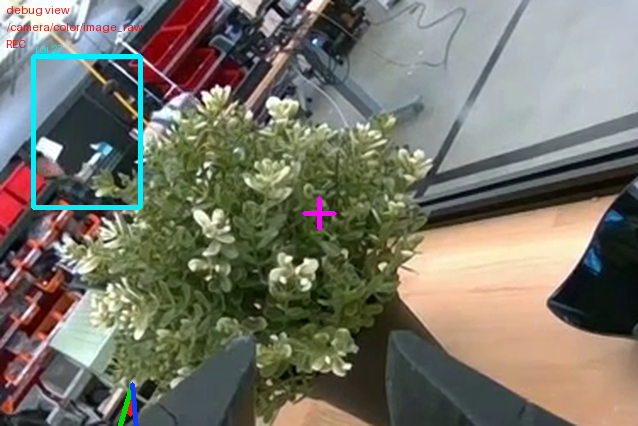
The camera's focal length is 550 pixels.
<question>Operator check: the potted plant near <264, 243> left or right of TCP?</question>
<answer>Left</answer>
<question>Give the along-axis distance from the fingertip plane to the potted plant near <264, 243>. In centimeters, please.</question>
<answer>13.7 cm</answer>
